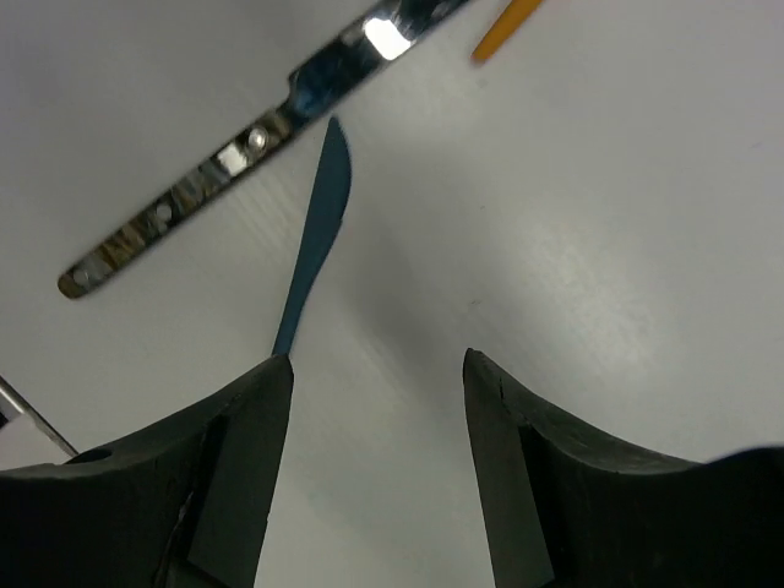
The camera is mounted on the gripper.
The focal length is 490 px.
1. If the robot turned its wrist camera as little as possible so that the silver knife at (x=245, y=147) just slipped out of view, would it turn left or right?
Right.
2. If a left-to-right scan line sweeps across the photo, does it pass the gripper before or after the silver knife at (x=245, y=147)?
After.
